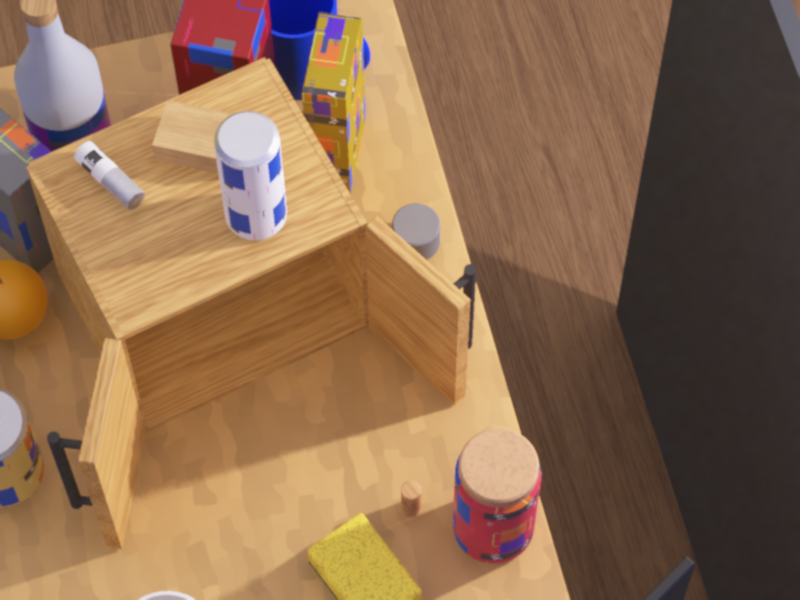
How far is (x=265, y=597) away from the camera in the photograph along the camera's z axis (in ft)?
6.682

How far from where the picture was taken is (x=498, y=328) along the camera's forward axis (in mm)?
3187

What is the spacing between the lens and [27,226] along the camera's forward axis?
6.903 ft

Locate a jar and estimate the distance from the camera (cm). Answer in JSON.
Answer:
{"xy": [496, 495], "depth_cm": 192.0}

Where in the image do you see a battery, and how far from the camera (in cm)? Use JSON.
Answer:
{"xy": [109, 175], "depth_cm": 197.2}

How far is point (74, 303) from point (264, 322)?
18.1cm

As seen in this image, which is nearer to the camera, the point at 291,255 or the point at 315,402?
the point at 291,255

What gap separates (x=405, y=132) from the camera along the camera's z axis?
2.250m

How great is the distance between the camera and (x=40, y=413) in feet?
6.946

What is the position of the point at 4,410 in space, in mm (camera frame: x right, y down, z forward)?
(-344, 96, 1998)

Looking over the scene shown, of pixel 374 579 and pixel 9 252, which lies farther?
pixel 9 252

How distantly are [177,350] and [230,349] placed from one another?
49 mm

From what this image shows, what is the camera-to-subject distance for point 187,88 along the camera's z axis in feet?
6.953

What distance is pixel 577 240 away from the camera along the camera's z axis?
10.658ft

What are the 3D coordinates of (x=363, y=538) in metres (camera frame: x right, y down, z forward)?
(-0.032, 0.211, 2.028)

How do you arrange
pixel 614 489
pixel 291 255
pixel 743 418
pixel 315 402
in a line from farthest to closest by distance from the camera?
pixel 614 489, pixel 743 418, pixel 315 402, pixel 291 255

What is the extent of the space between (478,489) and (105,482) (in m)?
0.314

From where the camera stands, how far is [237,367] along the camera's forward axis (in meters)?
2.130

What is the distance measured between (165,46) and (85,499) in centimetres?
50.5
